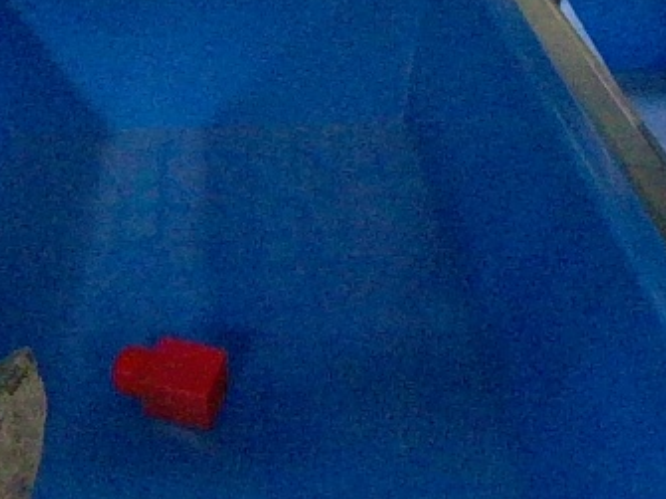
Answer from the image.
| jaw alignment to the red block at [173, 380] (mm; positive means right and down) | (-80, 216) |
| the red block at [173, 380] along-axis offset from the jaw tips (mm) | 229 |
